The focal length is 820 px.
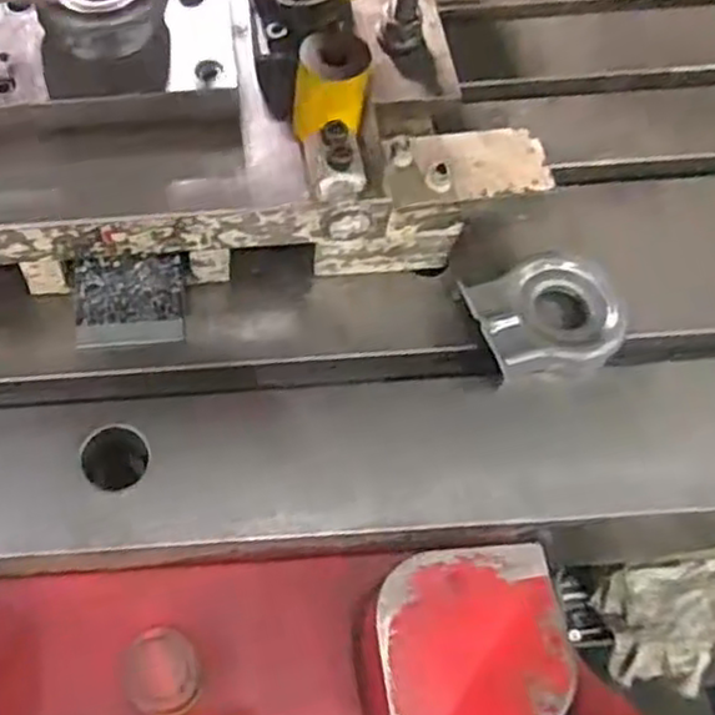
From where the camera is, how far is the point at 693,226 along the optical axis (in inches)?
30.62

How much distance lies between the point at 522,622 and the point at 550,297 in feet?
0.876

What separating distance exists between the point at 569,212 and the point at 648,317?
0.115 meters

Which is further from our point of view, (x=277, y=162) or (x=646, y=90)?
(x=646, y=90)

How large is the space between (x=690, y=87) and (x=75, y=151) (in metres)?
0.573

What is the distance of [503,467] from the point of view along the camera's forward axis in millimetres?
649

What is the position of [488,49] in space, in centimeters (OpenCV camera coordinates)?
(11.7, -29.9, 83.3)

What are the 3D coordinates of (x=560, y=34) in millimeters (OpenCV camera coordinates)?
(187, -318, 856)

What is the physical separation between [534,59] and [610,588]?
0.510 metres

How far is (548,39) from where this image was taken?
0.848 meters

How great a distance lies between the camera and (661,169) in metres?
0.765

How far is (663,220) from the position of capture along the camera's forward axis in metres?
0.772

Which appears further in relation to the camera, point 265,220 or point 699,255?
point 699,255

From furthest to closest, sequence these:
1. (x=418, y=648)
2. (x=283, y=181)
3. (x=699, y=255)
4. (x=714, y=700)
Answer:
(x=714, y=700), (x=699, y=255), (x=283, y=181), (x=418, y=648)

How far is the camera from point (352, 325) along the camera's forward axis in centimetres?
69.7

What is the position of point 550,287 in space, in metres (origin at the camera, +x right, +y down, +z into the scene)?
(0.143, -0.057, 0.691)

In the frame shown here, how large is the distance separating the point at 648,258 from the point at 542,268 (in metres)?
0.140

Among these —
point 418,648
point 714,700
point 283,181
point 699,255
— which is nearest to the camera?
point 418,648

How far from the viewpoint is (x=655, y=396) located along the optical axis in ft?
2.240

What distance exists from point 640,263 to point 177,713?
0.530 metres

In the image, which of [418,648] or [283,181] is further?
[283,181]

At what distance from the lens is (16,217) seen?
1.958 ft

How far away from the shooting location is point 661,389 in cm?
68.6
